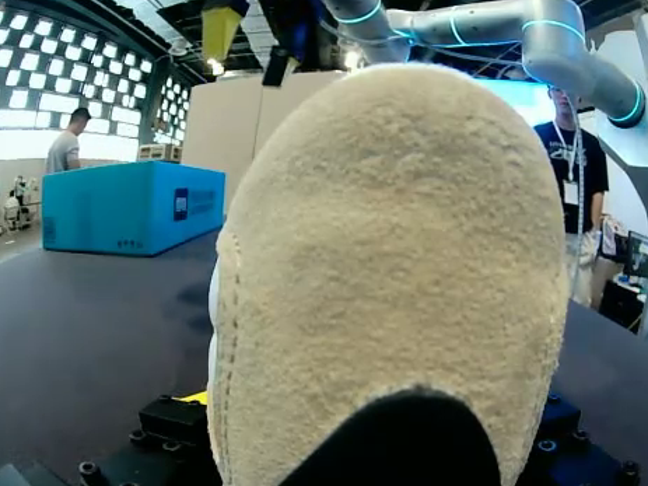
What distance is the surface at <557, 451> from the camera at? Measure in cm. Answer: Roughly 4.1 centimeters.
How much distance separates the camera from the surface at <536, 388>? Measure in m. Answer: 0.045 meters, roughly.
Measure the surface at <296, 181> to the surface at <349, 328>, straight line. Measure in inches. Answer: About 1.1 inches apart.
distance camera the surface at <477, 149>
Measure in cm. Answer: About 5.0 centimeters from the camera.
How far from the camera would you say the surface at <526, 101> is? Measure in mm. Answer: Estimated at 1569 millimeters.
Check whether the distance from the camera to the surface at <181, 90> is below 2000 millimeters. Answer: Nope.
